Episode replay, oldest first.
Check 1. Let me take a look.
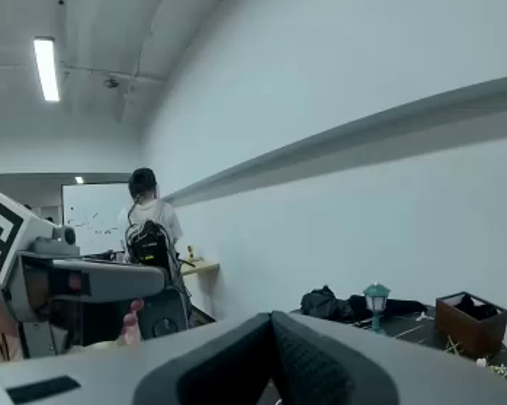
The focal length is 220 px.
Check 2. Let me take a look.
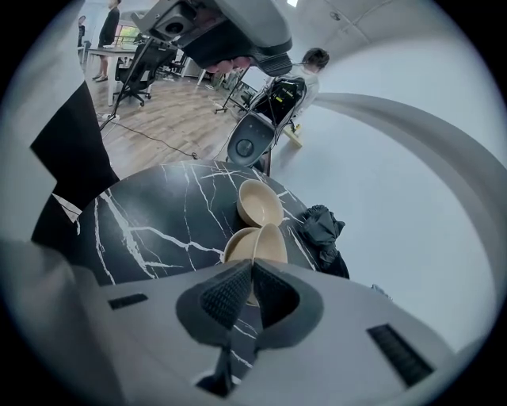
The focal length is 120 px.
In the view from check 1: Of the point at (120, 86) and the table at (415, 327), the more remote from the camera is the point at (120, 86).
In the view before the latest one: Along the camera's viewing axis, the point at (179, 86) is 7.6 ft out.
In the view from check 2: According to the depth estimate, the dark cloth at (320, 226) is 1.1 ft from the camera.
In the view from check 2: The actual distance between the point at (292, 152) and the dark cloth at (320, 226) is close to 4.6 ft.
